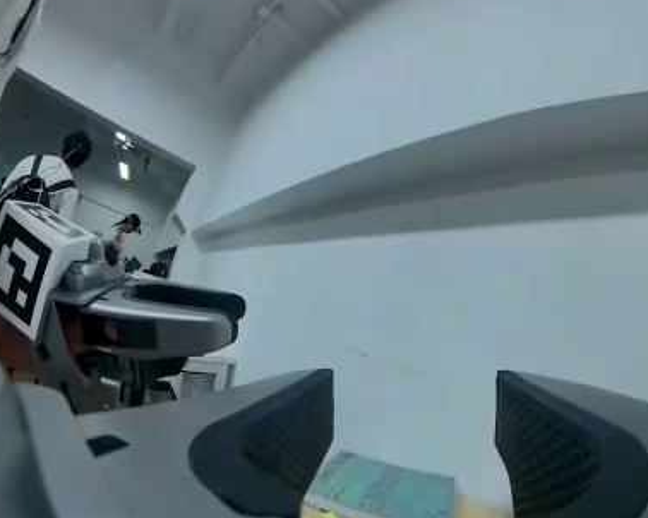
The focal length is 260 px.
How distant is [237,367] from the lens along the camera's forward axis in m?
1.25

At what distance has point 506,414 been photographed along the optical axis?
69 mm

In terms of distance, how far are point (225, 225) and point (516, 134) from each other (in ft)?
5.83

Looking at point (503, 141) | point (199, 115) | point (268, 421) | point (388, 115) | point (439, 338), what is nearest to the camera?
point (268, 421)

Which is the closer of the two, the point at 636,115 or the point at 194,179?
the point at 636,115

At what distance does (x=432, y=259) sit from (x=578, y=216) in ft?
1.07

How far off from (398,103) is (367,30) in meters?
0.85

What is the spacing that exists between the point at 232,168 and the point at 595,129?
81.69 inches

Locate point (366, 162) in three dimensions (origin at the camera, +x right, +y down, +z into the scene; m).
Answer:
(0.099, -0.252, 0.644)

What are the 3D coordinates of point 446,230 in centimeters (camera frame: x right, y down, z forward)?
(27.9, -6.5, 54.8)

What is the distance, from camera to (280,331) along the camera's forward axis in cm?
100.8

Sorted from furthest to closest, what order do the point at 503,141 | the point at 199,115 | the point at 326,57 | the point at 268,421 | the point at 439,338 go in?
the point at 199,115 > the point at 326,57 > the point at 439,338 > the point at 503,141 > the point at 268,421

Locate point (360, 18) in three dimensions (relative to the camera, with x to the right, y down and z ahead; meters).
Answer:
(0.110, -1.463, 1.232)

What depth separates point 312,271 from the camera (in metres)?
0.93

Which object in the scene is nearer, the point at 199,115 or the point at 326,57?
the point at 326,57

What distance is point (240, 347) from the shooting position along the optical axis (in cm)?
126.5

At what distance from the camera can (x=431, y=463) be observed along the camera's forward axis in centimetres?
43.4

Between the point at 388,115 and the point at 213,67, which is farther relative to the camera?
the point at 213,67

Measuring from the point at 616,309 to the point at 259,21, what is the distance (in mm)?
2886

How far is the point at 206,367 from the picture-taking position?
46.17 inches

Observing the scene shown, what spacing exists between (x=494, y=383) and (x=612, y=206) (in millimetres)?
403

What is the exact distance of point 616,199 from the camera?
0.845 feet

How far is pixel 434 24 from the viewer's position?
62.5cm
